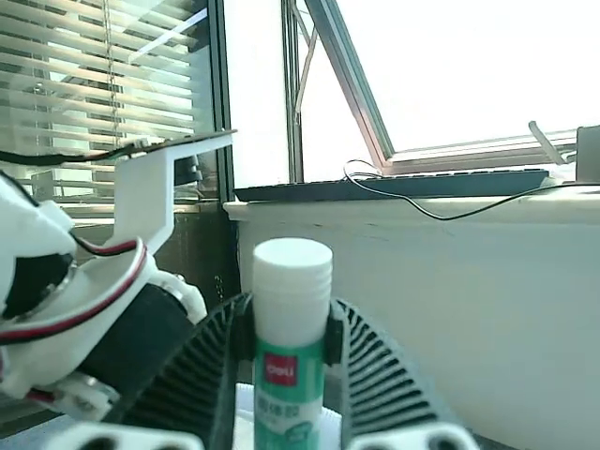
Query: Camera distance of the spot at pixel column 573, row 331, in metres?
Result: 0.401 m
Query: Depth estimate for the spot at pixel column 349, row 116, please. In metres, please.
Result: 1.081 m
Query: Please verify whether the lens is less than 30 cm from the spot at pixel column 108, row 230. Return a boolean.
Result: false
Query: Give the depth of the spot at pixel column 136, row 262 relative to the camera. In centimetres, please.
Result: 13.1 cm
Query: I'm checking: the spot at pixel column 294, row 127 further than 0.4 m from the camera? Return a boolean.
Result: true
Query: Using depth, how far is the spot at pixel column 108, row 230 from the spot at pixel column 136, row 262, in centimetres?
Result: 58.6 cm
